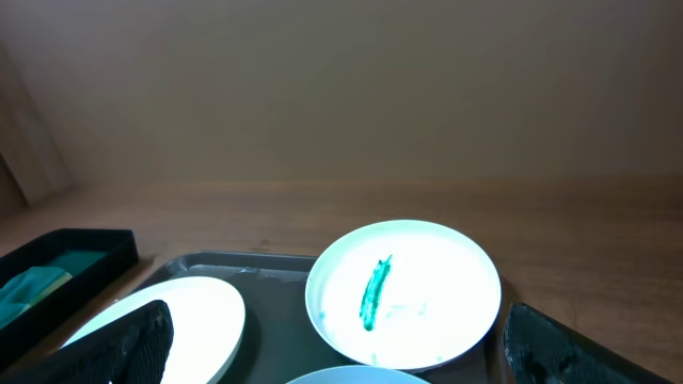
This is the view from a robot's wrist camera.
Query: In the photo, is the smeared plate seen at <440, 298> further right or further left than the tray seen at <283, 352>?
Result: right
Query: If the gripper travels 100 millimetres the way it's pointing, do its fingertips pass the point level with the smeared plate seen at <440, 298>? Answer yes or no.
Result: no
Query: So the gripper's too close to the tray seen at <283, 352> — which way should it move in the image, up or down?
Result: up
